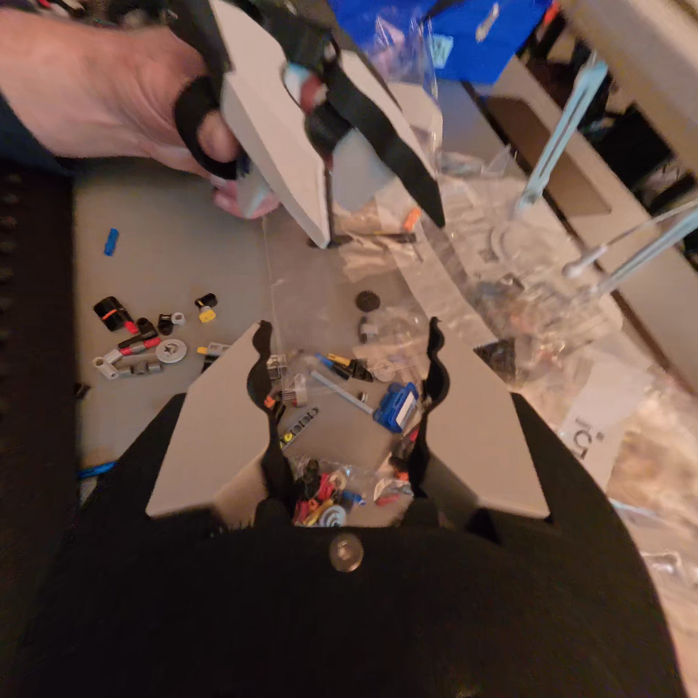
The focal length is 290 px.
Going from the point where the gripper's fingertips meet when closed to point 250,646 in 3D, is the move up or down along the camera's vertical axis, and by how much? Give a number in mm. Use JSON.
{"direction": "down", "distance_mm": 55}

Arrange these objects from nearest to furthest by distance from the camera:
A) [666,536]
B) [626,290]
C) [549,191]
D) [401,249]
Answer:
[666,536] → [401,249] → [626,290] → [549,191]

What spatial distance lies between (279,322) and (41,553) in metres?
0.18

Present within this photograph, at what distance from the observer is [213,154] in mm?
130

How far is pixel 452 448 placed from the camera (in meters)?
0.07

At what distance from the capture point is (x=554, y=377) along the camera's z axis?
0.723ft

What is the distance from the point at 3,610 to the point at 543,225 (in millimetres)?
522

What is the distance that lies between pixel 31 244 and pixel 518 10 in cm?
60.5

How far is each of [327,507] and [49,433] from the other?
0.531 ft

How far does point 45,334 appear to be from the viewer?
0.18 metres

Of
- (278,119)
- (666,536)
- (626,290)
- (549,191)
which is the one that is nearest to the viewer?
(278,119)

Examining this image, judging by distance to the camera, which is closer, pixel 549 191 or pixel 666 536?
pixel 666 536

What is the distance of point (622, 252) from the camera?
378mm

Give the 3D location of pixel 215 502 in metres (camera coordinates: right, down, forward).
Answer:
(-0.028, 0.032, 0.060)

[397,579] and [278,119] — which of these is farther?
[278,119]

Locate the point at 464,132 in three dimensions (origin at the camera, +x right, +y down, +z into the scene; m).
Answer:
(0.161, -0.301, 0.407)

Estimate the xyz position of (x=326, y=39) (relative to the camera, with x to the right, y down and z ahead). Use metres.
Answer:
(-0.011, -0.157, 0.148)

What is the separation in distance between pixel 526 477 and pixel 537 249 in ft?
1.09

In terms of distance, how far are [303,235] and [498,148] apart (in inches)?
13.25

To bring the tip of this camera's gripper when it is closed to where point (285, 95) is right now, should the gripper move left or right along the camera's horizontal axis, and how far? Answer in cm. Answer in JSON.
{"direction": "left", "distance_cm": 2.5}

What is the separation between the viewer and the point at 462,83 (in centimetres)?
46.4

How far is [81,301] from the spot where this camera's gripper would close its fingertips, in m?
0.20

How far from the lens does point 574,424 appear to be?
0.698ft

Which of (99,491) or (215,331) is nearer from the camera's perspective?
(99,491)

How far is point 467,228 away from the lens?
0.976ft

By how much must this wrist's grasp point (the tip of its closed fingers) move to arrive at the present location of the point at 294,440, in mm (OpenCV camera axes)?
(-39, 79, 53)

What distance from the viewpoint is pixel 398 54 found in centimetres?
34.2
